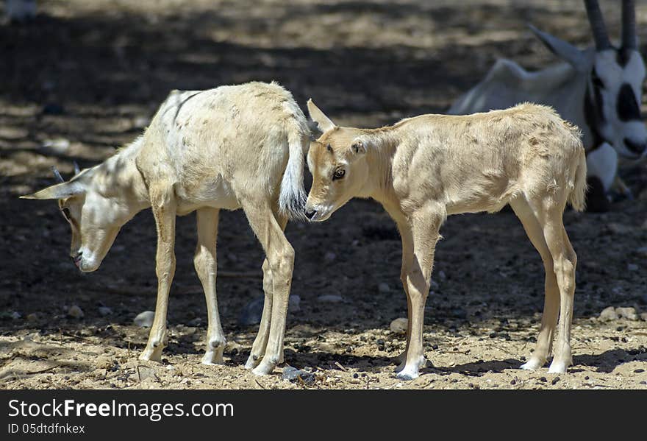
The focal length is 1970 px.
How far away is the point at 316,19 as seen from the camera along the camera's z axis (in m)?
34.5

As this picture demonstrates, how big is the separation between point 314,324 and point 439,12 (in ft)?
63.7

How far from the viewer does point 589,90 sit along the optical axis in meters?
23.8

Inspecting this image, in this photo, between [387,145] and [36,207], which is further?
[36,207]

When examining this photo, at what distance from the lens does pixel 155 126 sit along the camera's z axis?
1478 cm

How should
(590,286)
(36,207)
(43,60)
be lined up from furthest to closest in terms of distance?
(43,60), (36,207), (590,286)

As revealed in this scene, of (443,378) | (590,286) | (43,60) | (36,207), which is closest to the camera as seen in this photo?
(443,378)

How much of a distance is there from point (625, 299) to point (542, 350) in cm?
407

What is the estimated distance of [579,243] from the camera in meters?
20.9

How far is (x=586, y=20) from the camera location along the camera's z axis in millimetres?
34312

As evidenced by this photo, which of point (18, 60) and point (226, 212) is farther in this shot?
point (18, 60)

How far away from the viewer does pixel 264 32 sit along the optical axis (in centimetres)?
3347

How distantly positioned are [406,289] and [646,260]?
6.38 meters

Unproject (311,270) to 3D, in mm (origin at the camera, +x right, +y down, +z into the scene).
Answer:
(-123, 508, 20000)

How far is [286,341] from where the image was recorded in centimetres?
1608

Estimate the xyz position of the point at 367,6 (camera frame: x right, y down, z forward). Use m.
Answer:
(0.81, -3.90, 35.87)

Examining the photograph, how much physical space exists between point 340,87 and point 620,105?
7551 millimetres

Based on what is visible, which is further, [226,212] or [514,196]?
[226,212]

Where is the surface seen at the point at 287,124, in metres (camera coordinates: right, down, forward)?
(-0.25, -0.67, 13.73)

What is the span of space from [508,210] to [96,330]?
806 cm

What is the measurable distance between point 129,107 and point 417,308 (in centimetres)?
1510

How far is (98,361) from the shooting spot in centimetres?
1415

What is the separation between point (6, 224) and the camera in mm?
21797
